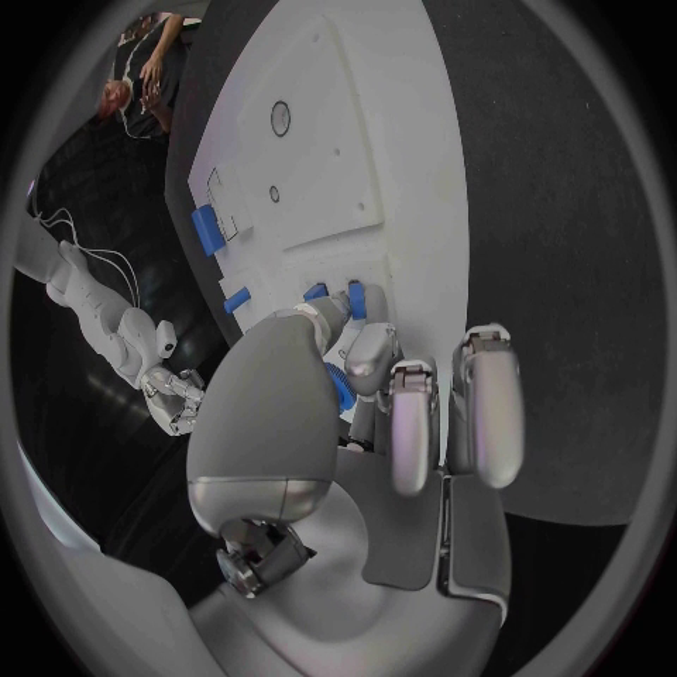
How far back from the spot at (432, 327) is the spot at (192, 320) along the optical axis (centimeters)? -> 73.4
What's the camera's distance to the spot at (248, 291) (centimeters)? -> 24.9
What is the depth value of the spot at (437, 320) (centimeters)? -> 12.3
